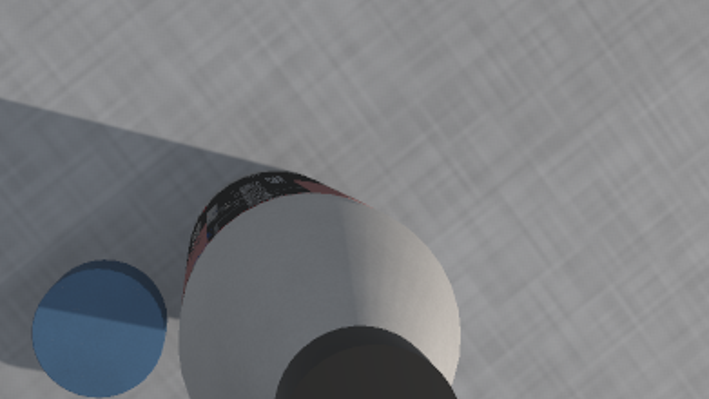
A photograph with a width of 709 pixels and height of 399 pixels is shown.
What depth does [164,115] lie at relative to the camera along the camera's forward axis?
12.70 inches

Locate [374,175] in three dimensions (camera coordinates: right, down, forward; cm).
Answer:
(0.8, -1.0, 33.9)

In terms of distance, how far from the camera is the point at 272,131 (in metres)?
0.330

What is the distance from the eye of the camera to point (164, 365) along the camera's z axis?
1.085ft

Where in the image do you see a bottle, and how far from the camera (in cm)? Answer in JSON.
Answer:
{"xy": [305, 294], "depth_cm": 16.7}

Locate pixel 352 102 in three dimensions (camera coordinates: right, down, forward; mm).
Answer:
(-1, -38, 335)

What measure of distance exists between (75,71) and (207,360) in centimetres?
17.5

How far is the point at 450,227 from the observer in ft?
1.136

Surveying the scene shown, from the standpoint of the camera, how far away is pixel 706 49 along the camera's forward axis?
35.8cm

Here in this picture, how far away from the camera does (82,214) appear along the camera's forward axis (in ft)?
1.051

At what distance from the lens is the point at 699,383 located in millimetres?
371

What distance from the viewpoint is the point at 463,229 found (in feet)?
1.139

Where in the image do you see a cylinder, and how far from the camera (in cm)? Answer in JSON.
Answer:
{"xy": [100, 329], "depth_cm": 30.4}
